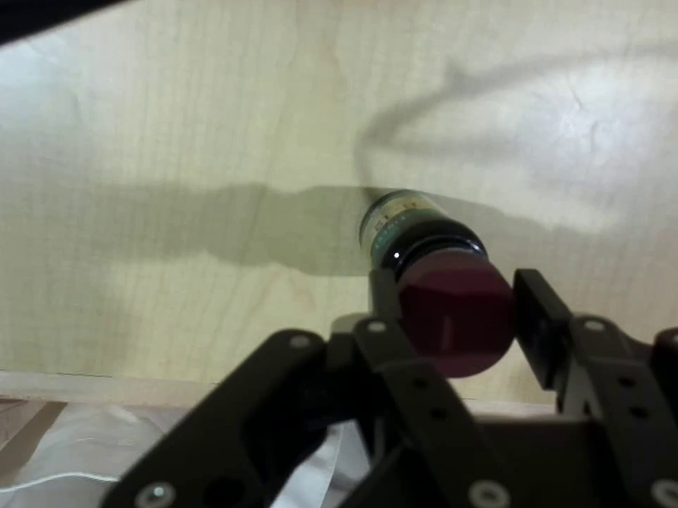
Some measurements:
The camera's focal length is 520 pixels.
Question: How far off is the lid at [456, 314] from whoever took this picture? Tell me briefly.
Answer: About 16.5 cm.

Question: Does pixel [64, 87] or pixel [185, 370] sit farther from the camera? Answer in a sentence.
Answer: Pixel [185, 370] is farther.

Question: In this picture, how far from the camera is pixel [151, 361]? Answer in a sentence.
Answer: Pixel [151, 361] sits about 28.1 cm away.

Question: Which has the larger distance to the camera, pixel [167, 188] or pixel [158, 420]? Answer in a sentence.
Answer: Pixel [158, 420], it's more distant.

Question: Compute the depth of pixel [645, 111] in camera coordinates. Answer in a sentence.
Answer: The depth is 26.3 cm.

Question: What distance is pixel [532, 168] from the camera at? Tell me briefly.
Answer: Depth: 26.7 cm.

